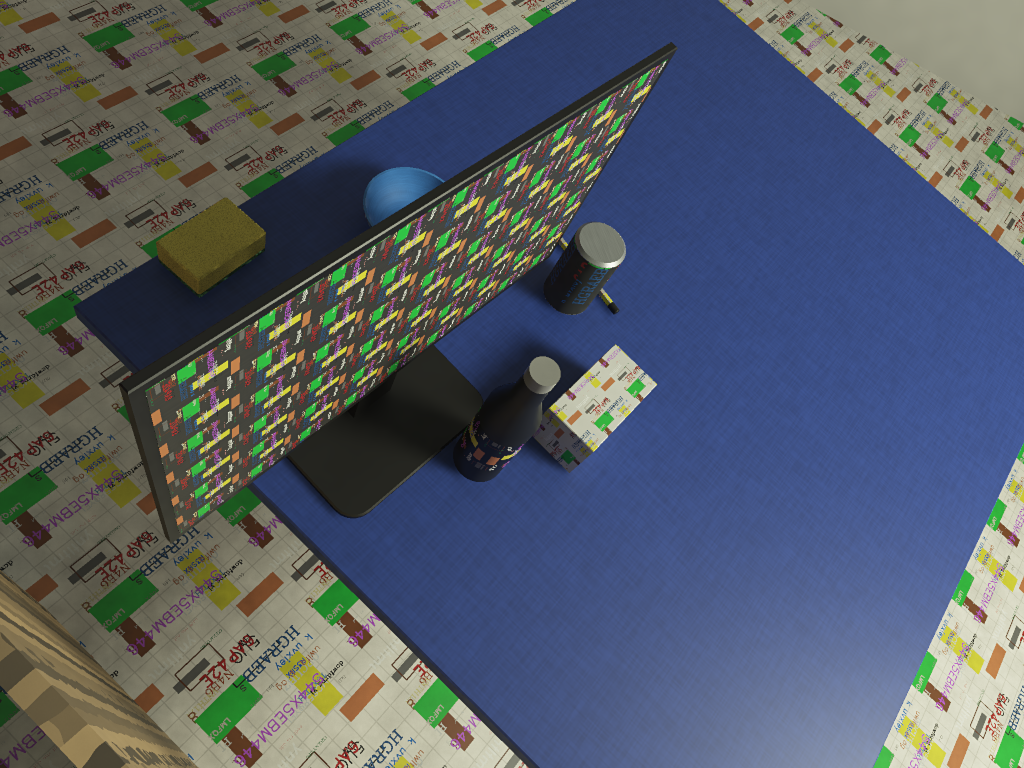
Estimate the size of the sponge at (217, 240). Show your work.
Physical span ~ 10.5 cm
Endpoints: (173, 273), (249, 218)
Apparent span = sqrt((249 - 173)**2 + (273 - 218)**2) = 94 px
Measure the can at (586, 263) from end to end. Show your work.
Physical span ~ 12.8 cm
Endpoints: (557, 309), (611, 227)
Apparent span = sqrt((611 - 557)**2 + (309 - 227)**2) = 98 px
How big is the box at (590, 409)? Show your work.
Physical span ~ 14.7 cm
Endpoints: (549, 452), (636, 364)
Apparent span = sqrt((636 - 549)**2 + (452 - 364)**2) = 124 px
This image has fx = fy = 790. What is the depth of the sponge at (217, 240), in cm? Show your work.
Depth = focal length * physical span / apparent span = 790 * 10.5 / 94 = 88.2 cm
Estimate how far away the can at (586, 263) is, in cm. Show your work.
Depth = focal length * physical span / apparent span = 790 * 12.8 / 98 = 103.2 cm
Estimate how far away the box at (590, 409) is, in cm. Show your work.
Depth = focal length * physical span / apparent span = 790 * 14.7 / 124 = 93.7 cm
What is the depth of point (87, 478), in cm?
164.6
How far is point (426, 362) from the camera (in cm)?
93.6
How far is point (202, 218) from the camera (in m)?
0.895
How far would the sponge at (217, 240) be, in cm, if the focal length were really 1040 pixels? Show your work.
Depth = focal length * physical span / apparent span = 1040 * 10.5 / 94 = 116.2 cm
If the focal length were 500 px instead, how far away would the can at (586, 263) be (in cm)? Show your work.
Depth = focal length * physical span / apparent span = 500 * 12.8 / 98 = 65.3 cm
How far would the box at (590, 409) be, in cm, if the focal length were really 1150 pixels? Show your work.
Depth = focal length * physical span / apparent span = 1150 * 14.7 / 124 = 136.3 cm
